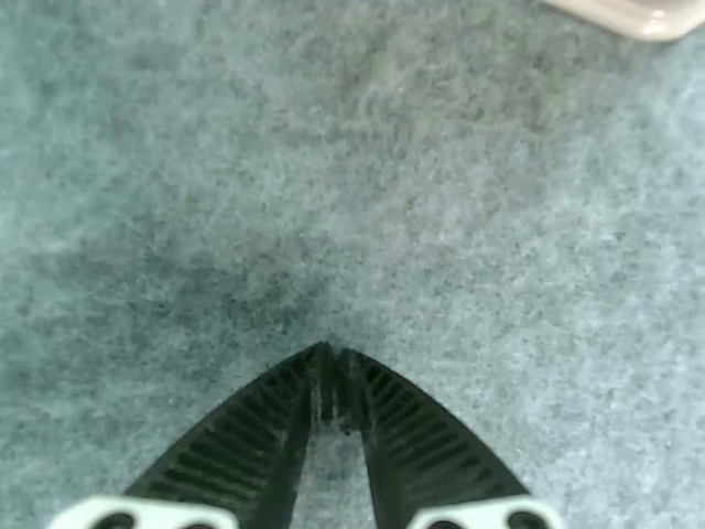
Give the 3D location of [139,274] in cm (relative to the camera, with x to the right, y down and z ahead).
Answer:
(-5.9, 0.4, 14.2)

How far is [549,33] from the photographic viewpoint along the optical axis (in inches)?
5.56

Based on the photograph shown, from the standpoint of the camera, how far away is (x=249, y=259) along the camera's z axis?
5.62 inches

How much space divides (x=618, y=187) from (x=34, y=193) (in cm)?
16.4

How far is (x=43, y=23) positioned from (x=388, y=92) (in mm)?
98

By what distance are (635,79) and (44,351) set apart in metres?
0.183

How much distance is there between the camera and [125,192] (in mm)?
142

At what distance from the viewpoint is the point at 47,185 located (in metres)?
0.141

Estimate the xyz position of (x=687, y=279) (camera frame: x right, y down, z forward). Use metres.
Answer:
(0.097, 0.006, 0.144)

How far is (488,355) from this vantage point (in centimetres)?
14.4

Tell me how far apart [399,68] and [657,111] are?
7.4 cm

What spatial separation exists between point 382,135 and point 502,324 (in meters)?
0.064

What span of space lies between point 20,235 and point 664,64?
0.187 metres

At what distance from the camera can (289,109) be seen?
14.1 centimetres

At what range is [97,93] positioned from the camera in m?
0.141

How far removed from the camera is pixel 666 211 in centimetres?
14.3

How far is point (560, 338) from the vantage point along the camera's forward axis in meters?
0.144

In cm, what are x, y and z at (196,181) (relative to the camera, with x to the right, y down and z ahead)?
(-4.3, -2.2, 14.2)
